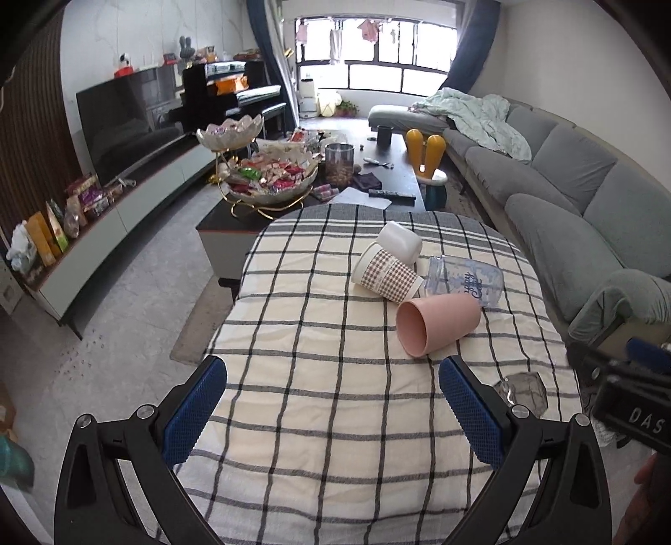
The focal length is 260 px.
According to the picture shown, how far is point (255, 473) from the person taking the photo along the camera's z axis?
0.215 m

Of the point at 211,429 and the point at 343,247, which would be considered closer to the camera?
the point at 211,429

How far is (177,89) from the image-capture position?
57.36 inches

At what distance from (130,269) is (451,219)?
1589 millimetres

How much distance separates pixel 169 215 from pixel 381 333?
1.830 metres

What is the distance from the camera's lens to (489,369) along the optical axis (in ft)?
0.974

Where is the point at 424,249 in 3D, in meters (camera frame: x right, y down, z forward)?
(0.175, -0.067, 0.468)

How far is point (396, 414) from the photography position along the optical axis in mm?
267

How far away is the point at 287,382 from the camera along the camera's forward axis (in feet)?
0.976

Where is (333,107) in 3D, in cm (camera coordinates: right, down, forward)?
(1.8, -307.2, 369.4)

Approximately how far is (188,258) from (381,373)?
1.261 meters

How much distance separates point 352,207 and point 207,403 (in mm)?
541

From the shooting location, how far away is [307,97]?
3588mm

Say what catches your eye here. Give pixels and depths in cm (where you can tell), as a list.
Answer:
- clear printed glass (466, 281)
- checked paper cup (388, 273): 35.2 cm
- white cup (399, 241): 39.8 cm
- pink cup (436, 323): 28.1 cm
- grey sofa (587, 201)
- dark coffee table (224, 219): 71.4 cm

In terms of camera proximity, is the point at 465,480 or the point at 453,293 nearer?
the point at 465,480

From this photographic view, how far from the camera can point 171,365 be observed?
801mm

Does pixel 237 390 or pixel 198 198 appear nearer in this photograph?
pixel 237 390

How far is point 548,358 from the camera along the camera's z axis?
0.968 ft
